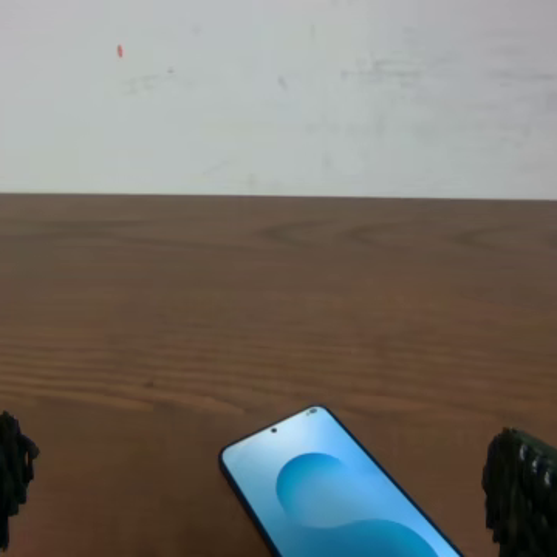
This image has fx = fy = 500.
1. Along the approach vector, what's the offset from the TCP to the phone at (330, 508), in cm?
11 centimetres
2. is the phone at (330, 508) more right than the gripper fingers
yes
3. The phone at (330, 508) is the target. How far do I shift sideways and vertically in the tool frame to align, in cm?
right: 4 centimetres and down: 14 centimetres
